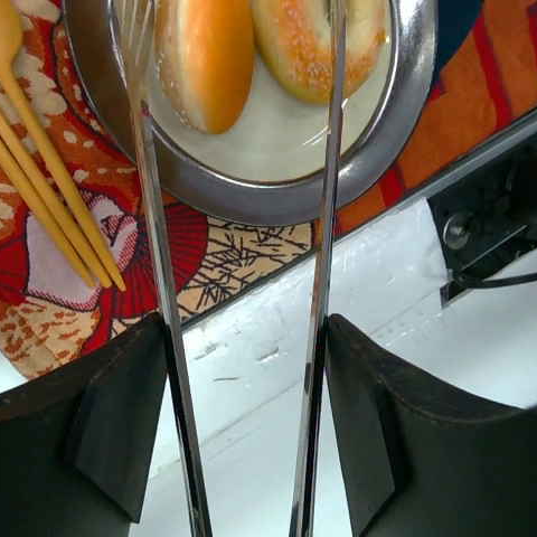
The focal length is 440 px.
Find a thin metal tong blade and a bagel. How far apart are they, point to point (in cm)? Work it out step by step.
Thin metal tong blade: pixel (134, 44), depth ≈ 22.0 cm
Bagel: pixel (205, 53), depth ≈ 20.6 cm
Offset across the image ≈ 3.9 cm
Depth offset = 22.0 - 20.6 = 1.4 cm
Distance = √(offset across the image² + depth offset²) = √(3.9² + 1.4²) = 4.1 cm
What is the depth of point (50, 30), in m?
0.225
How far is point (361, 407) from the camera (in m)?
0.095
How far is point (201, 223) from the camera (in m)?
0.282
